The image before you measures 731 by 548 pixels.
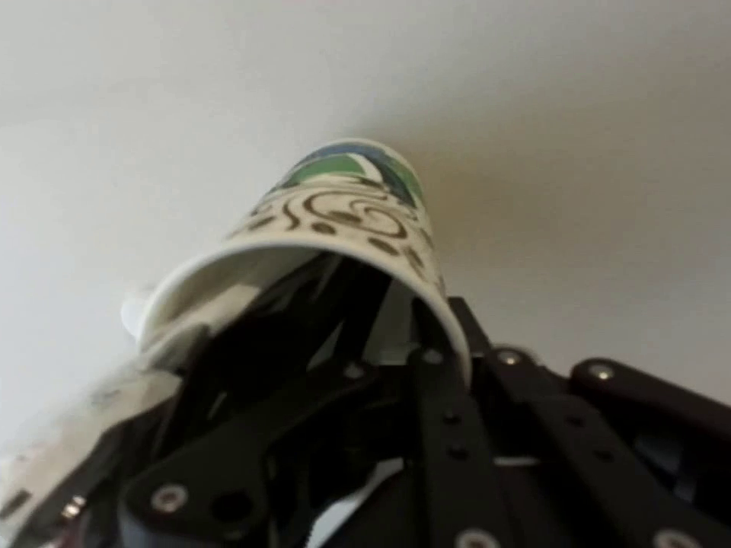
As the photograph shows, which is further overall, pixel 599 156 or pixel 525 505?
pixel 599 156

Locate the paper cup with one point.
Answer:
[346,205]

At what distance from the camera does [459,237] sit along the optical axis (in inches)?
9.27

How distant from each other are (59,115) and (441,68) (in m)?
0.179

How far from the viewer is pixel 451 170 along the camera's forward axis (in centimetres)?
22.6

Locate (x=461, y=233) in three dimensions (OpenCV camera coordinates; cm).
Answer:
(4.0, -1.7, 23.4)

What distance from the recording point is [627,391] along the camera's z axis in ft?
0.385

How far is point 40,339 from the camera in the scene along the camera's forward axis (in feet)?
1.031

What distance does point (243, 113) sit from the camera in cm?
23.7

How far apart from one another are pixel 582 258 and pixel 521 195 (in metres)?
0.035

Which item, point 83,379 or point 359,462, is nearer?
point 359,462

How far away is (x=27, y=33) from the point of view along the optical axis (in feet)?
0.810

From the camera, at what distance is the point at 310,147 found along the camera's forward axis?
0.772ft

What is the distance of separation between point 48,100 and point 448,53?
0.187m

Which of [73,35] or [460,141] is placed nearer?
[460,141]

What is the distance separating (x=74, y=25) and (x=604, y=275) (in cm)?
25.0

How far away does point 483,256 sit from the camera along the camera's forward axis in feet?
0.774

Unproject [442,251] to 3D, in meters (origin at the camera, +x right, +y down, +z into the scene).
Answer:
(0.032, -0.010, 0.240)
